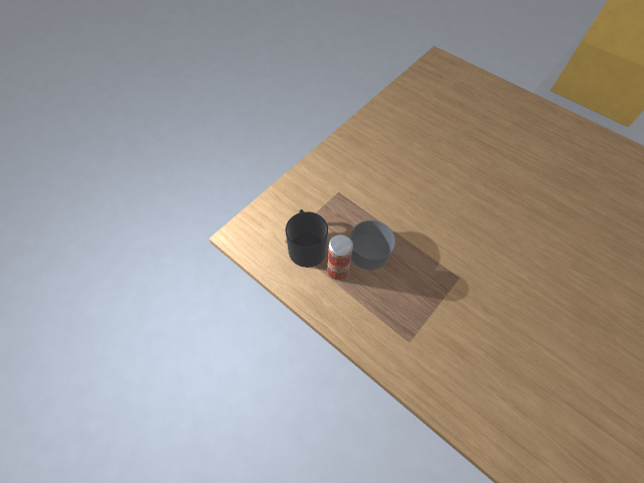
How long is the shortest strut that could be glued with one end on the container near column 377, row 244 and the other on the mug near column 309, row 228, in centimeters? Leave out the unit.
5
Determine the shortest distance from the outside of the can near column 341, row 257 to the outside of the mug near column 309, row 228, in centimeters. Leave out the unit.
2
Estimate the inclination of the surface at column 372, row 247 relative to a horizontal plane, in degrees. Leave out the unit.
0
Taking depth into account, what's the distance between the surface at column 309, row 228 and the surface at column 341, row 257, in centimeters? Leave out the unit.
18
